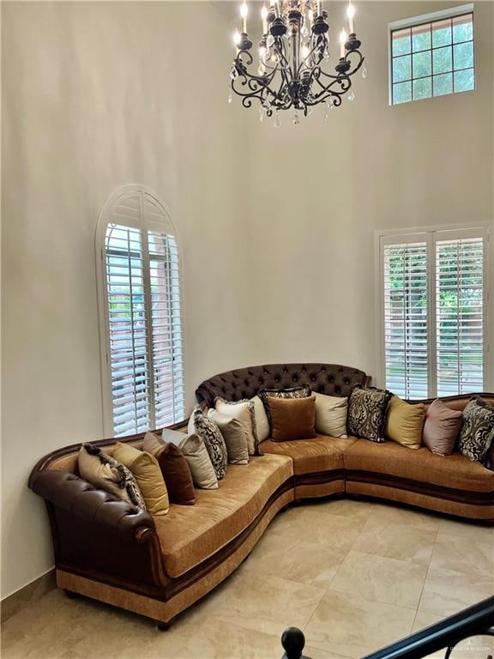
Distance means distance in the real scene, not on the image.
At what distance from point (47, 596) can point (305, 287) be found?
3.48 m

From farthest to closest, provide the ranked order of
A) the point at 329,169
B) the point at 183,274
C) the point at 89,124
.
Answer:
the point at 329,169 > the point at 183,274 > the point at 89,124

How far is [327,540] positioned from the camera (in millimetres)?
3143

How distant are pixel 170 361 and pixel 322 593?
6.54 feet

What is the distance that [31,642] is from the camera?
2248mm

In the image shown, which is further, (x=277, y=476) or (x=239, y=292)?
(x=239, y=292)

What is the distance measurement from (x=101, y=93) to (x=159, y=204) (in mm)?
864

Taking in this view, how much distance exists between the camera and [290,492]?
3.63 meters

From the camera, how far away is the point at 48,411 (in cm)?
269

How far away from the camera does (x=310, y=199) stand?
15.7 feet

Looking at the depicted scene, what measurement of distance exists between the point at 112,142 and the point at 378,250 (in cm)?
267

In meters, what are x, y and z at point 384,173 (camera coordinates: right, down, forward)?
(1.36, -1.53, 4.47)

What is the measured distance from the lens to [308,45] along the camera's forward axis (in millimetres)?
2732

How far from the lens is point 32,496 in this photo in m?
2.57

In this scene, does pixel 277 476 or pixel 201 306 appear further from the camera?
pixel 201 306

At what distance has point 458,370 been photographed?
4215 mm

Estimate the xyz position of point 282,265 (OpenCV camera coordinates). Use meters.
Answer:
(0.39, -0.69, 4.93)

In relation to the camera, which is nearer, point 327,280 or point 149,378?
point 149,378

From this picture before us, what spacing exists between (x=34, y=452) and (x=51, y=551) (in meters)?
0.61

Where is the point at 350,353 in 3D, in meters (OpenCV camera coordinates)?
(1.07, 0.24, 4.69)

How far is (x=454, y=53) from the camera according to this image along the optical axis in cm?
426

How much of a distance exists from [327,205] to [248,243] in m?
0.92

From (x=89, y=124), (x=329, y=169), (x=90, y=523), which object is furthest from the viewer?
(x=329, y=169)
